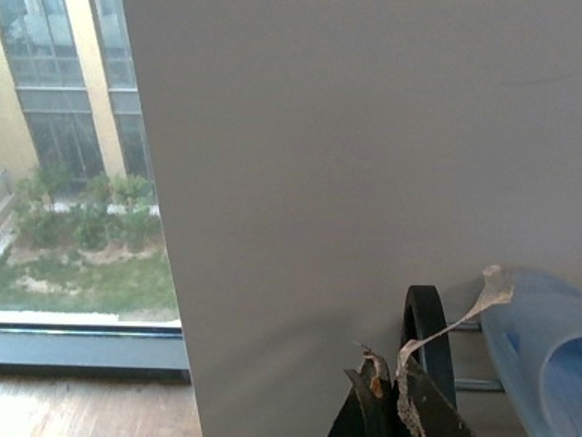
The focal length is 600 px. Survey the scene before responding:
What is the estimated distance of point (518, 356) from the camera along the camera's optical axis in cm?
37.6

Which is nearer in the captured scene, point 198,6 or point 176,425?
point 198,6

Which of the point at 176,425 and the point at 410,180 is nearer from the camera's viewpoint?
the point at 410,180

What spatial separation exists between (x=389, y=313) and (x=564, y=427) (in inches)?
7.56

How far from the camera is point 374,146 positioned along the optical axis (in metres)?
0.431

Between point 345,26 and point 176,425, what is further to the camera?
point 176,425

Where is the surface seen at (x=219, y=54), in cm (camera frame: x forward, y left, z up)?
(40.5, 4.6, 10.8)

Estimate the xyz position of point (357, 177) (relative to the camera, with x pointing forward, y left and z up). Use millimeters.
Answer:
(445, -50, 30)

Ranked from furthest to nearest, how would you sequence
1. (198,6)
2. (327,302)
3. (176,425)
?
(176,425)
(327,302)
(198,6)

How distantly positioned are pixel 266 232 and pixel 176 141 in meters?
0.098

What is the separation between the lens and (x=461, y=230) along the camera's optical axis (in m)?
0.461

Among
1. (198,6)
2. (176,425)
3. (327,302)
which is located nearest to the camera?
(198,6)

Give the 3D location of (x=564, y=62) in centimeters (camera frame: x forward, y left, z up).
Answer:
(39.0, -18.2, 10.4)

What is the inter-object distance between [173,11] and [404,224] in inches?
8.82

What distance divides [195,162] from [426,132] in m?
0.169

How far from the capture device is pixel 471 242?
0.466 meters

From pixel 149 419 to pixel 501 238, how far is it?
778 mm

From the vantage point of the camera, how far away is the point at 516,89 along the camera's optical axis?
1.317ft

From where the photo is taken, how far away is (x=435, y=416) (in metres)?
0.078

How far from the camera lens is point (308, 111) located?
42.2 cm

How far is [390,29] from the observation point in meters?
0.388

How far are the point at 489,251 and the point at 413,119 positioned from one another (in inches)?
5.13

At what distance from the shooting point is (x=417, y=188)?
44.6 cm
